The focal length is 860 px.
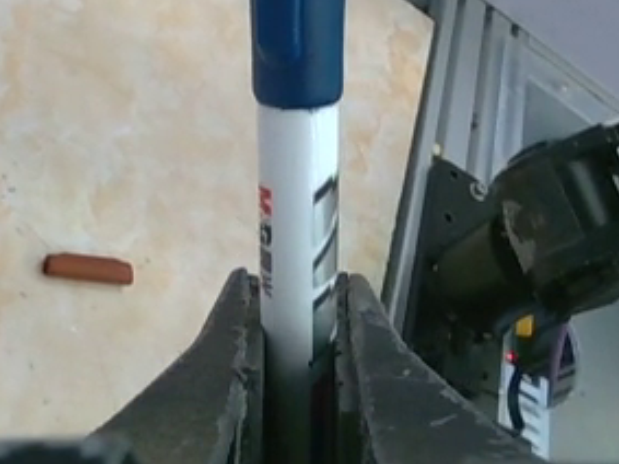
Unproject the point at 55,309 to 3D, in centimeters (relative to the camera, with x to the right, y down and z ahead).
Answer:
(-11.8, 3.6, 39.9)

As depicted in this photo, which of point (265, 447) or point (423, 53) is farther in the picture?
point (423, 53)

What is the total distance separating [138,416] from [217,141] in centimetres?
42.4

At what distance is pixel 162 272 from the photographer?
44.1 centimetres

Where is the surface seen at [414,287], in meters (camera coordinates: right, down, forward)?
(0.064, 0.034, 0.529)

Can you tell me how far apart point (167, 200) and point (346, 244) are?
0.120 meters

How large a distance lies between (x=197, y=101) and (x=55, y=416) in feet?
0.689

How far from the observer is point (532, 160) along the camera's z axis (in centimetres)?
44.7

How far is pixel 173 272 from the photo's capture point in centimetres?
44.5

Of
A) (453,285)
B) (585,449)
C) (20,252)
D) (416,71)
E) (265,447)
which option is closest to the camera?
(265,447)

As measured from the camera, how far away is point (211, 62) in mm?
528

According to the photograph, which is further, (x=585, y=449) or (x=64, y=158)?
(x=585, y=449)

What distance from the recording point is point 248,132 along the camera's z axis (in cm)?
52.0

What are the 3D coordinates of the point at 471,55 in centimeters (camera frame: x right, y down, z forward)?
(13.3, -14.5, 69.6)

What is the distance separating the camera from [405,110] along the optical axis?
62.0 centimetres

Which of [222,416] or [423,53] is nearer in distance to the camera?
[222,416]

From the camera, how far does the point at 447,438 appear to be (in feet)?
0.263

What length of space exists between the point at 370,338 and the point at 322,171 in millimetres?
24

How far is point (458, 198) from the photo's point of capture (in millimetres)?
591

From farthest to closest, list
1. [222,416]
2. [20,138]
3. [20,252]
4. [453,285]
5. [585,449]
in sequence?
1. [585,449]
2. [453,285]
3. [20,138]
4. [20,252]
5. [222,416]

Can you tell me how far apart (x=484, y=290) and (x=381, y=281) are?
64 mm

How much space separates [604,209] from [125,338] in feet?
0.803

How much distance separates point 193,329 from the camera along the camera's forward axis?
1.432ft
